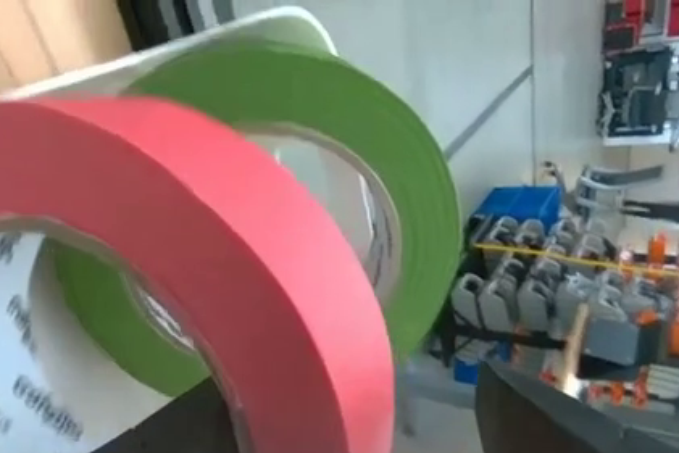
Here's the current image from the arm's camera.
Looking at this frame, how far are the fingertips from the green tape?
79 millimeters

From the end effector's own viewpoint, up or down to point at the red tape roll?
Up

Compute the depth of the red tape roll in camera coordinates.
78 millimeters

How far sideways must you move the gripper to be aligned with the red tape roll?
Left: 39 millimeters

